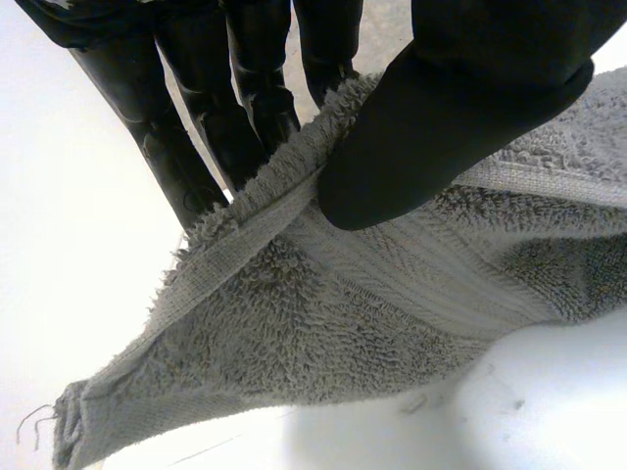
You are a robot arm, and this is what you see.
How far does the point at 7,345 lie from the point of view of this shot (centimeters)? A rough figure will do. 49
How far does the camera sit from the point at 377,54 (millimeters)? 663
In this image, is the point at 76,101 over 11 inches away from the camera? yes
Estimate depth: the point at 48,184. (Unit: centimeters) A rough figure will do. 58
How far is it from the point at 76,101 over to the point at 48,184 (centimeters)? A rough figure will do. 15
